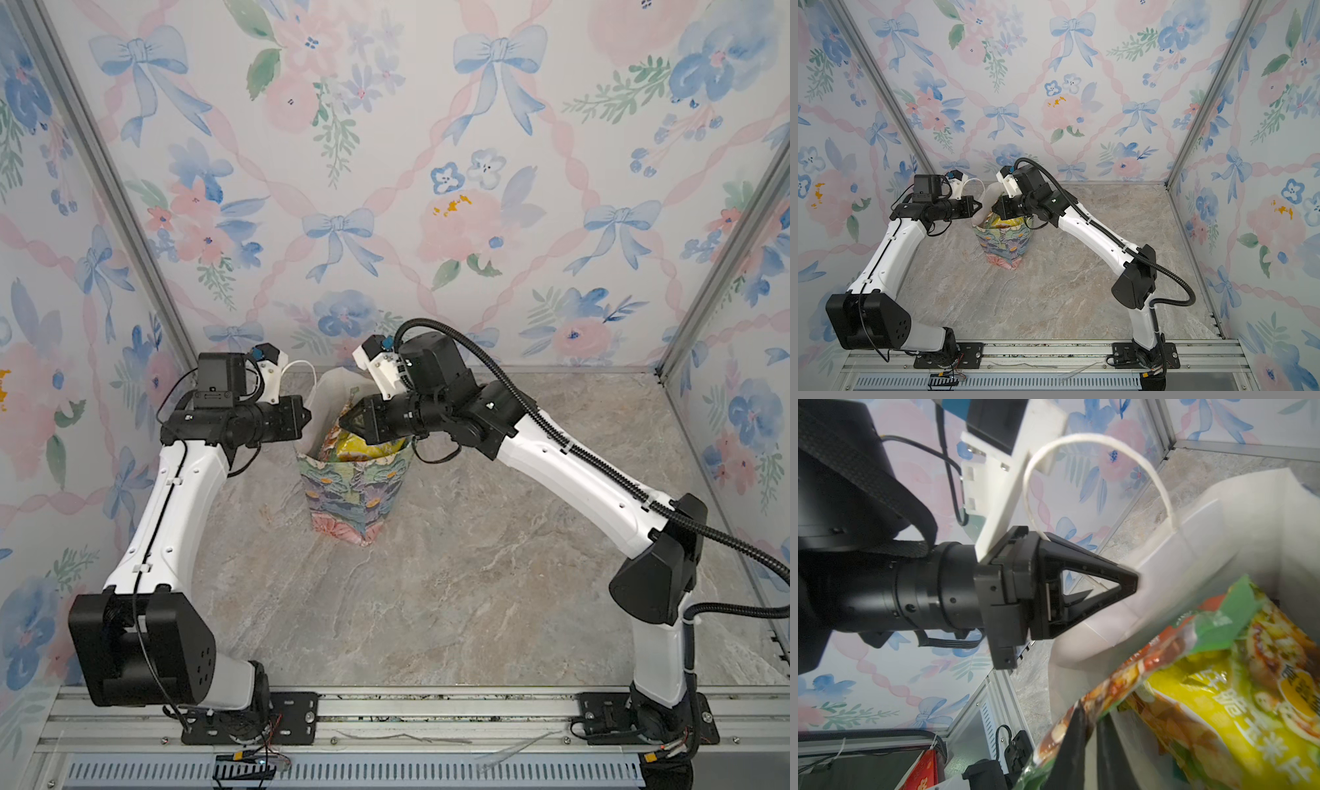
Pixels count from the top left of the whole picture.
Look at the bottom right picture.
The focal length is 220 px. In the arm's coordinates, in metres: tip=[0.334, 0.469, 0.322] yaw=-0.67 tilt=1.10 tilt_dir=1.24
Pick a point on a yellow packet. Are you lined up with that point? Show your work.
Yellow packet: at (1252, 704)
Going straight down, the gripper lands at: (1165, 725)
Gap right in the image ≈ 0.062 m
Gap up in the image ≈ 0.009 m
Image right, in the arm's axes = (cos(yaw), sin(yaw)) = (cos(-0.67), sin(-0.67)) = (0.784, -0.621)
Image up, in the arm's axes = (-sin(yaw), cos(yaw)) = (0.621, 0.784)
Move = gap right × image right + gap up × image up = 0.062 × (0.784, -0.621) + 0.009 × (0.621, 0.784) = (0.054, -0.031) m
New position = tip + move = (0.334, 0.469) + (0.054, -0.031) = (0.388, 0.438) m
Length of the move = √(0.054² + (-0.031)²) = 0.062 m
Lined up (within 0.02 m)? 0.062 ≥ 0.02, so no
